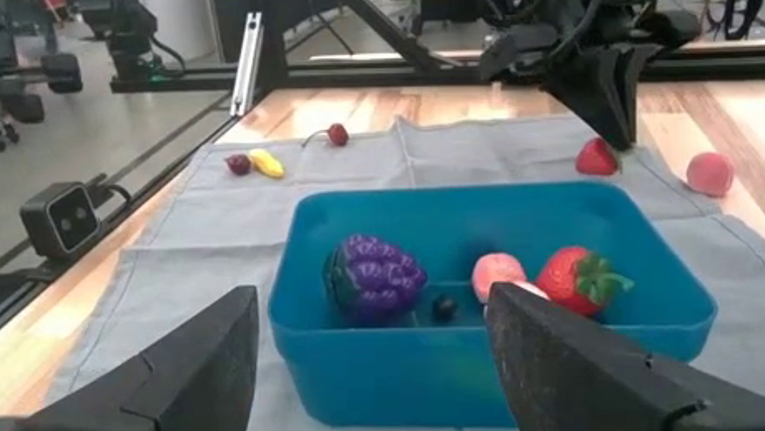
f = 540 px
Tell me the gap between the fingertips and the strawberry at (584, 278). Approximately 21.7 centimetres.
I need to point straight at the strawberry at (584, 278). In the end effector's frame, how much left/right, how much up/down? Right 12.8 centimetres and down 7.8 centimetres.
